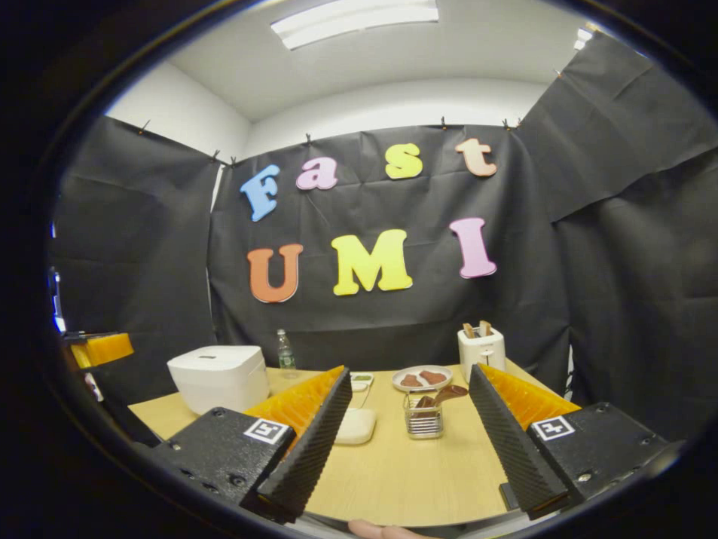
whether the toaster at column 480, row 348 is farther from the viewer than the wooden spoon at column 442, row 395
yes
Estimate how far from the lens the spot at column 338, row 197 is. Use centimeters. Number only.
119.2
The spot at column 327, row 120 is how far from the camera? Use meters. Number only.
1.833
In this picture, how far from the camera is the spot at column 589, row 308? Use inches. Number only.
25.3
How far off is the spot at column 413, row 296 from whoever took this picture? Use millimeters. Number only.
1016
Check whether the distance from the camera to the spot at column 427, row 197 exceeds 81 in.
no
